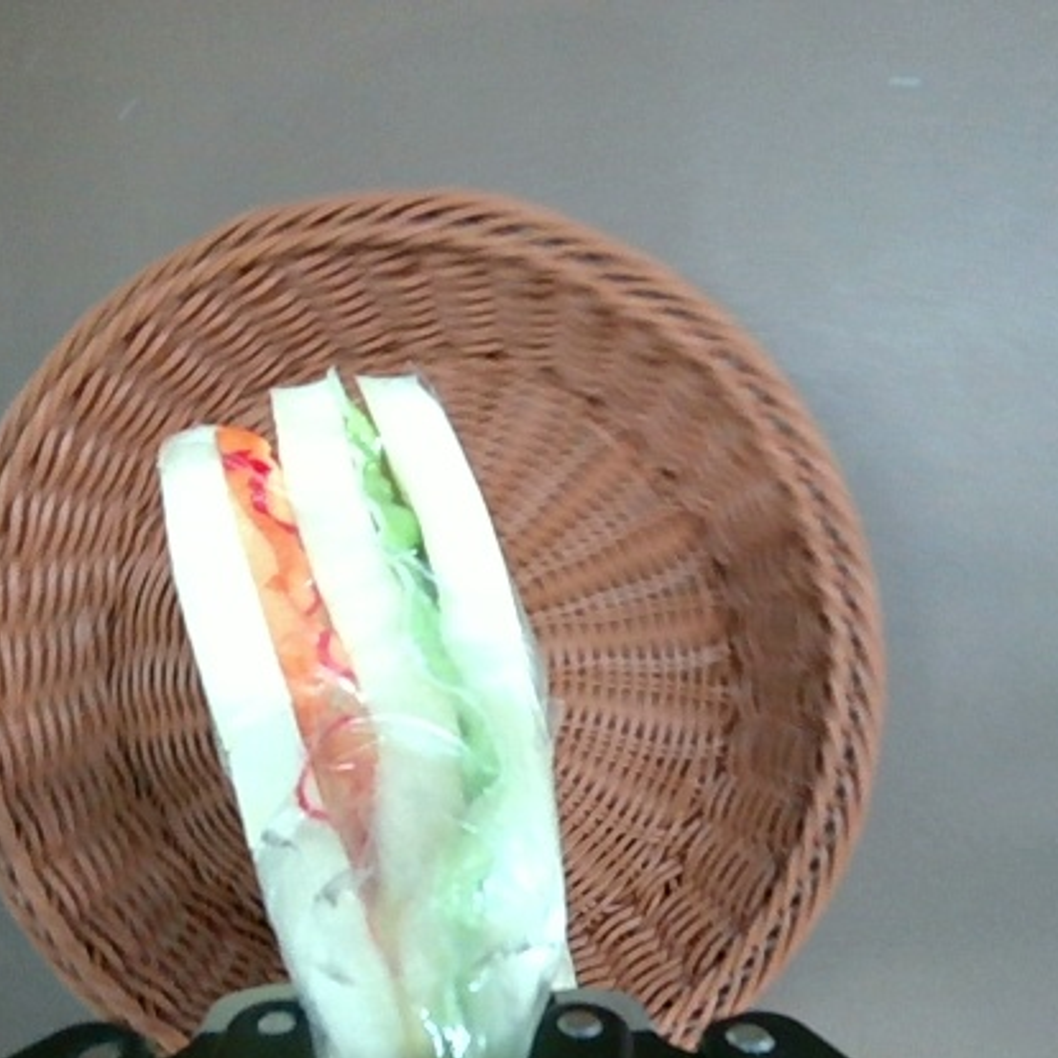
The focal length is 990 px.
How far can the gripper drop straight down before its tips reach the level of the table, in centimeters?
19.4 cm
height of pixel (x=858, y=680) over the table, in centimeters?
5.8 cm
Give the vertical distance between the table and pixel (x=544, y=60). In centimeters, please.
0.0 cm
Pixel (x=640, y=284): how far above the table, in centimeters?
5.9 cm
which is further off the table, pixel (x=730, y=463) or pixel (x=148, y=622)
Pixel (x=730, y=463)
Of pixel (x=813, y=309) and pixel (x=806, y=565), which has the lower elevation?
Pixel (x=813, y=309)
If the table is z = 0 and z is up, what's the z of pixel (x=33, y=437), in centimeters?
5.6 cm
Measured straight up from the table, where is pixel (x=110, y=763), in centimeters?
1.6 cm
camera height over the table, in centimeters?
35.1 cm
